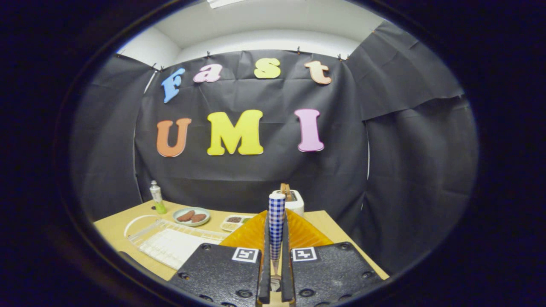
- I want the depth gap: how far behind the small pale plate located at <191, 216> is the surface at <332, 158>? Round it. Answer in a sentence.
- From the camera, the surface at <332, 158> is more distant than the small pale plate located at <191, 216> by 28 cm.
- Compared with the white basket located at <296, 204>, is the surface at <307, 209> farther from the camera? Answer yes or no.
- yes
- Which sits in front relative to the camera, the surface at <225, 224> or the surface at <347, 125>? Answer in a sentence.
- Comparing the surface at <225, 224> and the surface at <347, 125>, the smaller distance from the camera belongs to the surface at <225, 224>.
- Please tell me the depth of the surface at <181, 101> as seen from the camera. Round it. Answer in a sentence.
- The distance between the lens and the surface at <181, 101> is 72 cm.
